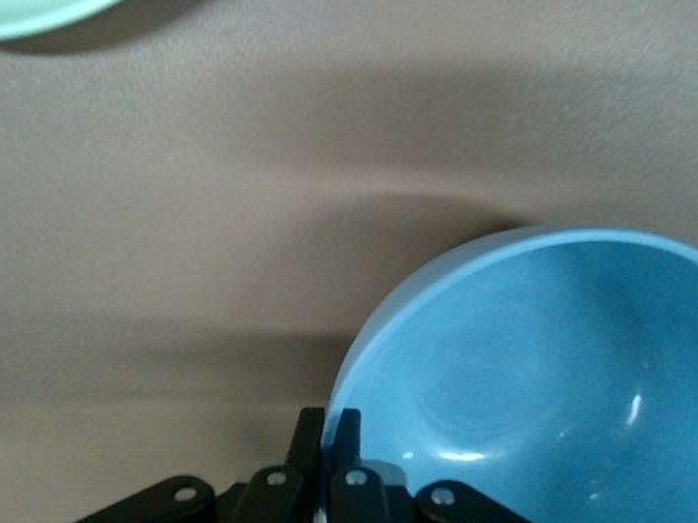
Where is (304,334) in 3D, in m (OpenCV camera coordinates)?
(-0.016, 0.027, 0.194)

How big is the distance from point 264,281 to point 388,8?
0.323 ft

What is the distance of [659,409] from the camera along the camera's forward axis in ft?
0.578

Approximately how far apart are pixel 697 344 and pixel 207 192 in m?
0.165

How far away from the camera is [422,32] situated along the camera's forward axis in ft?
0.527

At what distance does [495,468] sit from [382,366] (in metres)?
0.064

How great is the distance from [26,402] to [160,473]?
5.8 centimetres

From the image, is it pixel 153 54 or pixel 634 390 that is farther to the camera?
pixel 634 390

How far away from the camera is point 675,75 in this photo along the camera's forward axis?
166 millimetres

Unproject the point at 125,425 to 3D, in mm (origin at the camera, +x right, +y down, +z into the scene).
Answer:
(-87, 64, 205)

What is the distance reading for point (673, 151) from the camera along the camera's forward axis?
0.174 metres

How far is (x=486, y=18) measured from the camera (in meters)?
0.160

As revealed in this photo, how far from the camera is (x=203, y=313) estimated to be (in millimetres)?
190

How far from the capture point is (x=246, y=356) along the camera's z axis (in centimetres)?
19.6

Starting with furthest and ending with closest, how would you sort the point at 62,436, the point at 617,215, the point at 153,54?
the point at 62,436
the point at 617,215
the point at 153,54

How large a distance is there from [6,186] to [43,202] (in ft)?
0.041

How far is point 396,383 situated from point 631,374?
8.4cm

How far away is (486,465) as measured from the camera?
199mm

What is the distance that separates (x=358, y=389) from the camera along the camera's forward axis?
0.176 meters

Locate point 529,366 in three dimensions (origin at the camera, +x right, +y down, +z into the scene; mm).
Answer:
(67, 39, 192)

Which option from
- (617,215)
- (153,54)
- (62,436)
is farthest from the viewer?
(62,436)

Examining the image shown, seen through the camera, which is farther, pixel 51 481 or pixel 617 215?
pixel 51 481

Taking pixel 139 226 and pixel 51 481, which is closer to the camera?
pixel 139 226
